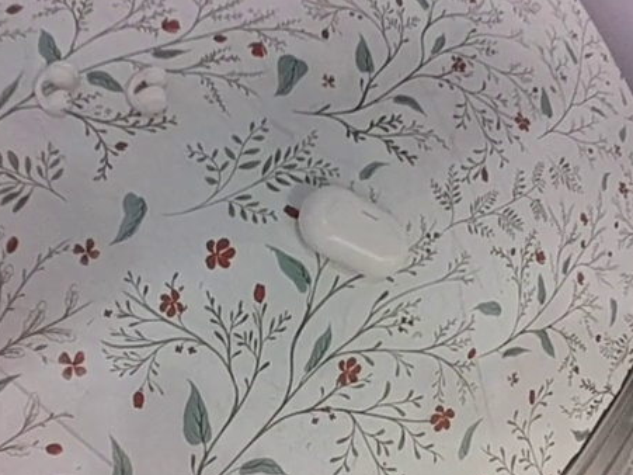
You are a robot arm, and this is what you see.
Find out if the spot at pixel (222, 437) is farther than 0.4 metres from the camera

no

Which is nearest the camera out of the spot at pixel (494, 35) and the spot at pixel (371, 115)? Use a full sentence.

From the camera's viewpoint, the closer of the spot at pixel (494, 35) and the spot at pixel (371, 115) is the spot at pixel (371, 115).

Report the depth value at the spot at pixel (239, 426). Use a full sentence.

Relative to the camera, the spot at pixel (239, 426) sits at a depth of 0.228 metres.

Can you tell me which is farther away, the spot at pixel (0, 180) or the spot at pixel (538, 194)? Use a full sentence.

Between the spot at pixel (0, 180) and the spot at pixel (538, 194), the more distant from the lens is the spot at pixel (538, 194).

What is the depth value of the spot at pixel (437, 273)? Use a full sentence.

From where the picture was taken, the spot at pixel (437, 273) is about 0.299 metres away.

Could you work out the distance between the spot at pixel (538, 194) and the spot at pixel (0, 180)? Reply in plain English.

Straight-line distance, the spot at pixel (538, 194) to the spot at pixel (0, 180): 0.373 metres.

